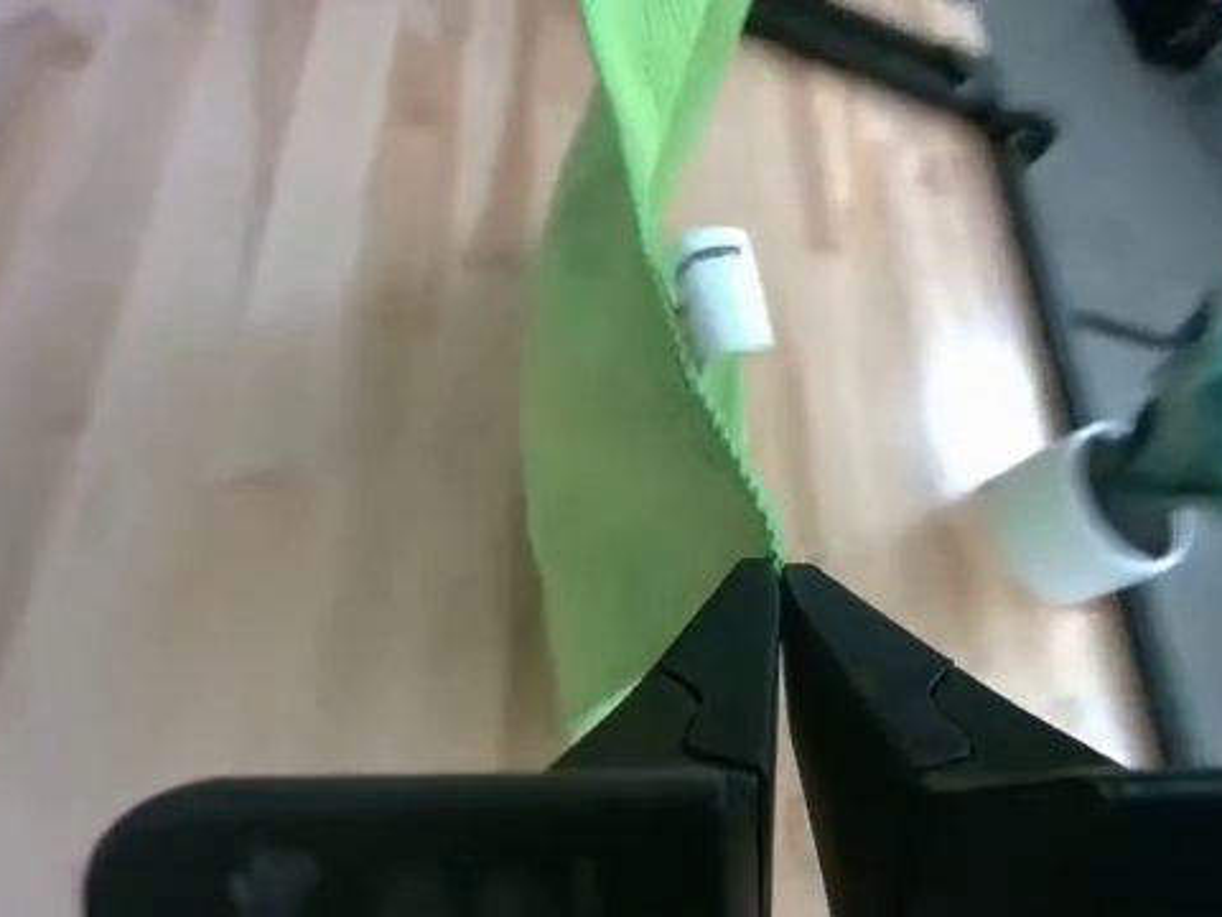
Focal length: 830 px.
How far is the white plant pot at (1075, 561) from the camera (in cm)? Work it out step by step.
True size ≈ 9.5 cm
Opposite edges: (1048, 446), (1125, 587)
Size in the image = √((1125 - 1048)² + (587 - 446)²) = 161 px
Distance = focal length · true size / size in the image = 830 · 9.5 / 161 = 49.0 cm
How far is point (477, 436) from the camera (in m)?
0.41
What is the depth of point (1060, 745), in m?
0.06
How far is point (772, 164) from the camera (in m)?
0.60
